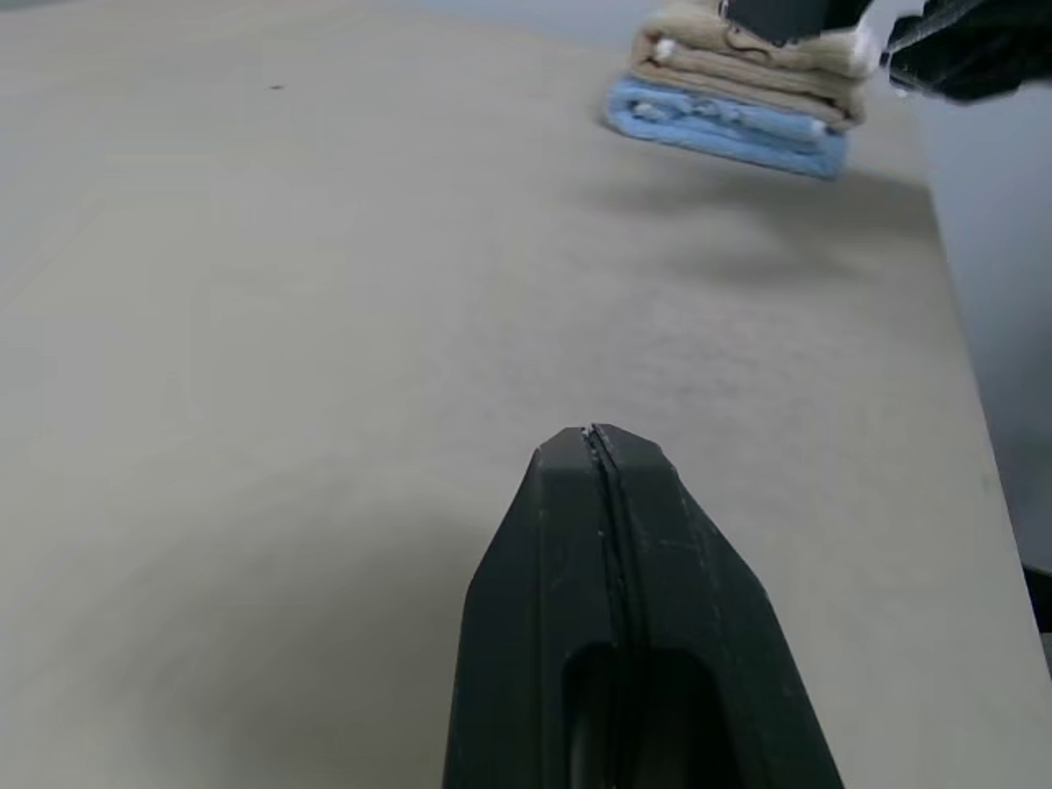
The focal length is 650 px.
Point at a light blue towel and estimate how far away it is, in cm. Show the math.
Pixel: (732, 130)
Endpoints: (605, 101), (846, 154)
Size in pixels = √((846 - 605)² + (154 - 101)²) = 247 px
True size ≈ 16.3 cm
Distance from the camera = focal length · true size / size in pixels = 650 · 16.3 / 247 = 42.9 cm
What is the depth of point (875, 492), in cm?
20.5
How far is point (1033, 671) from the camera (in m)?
0.163
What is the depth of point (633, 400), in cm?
22.7
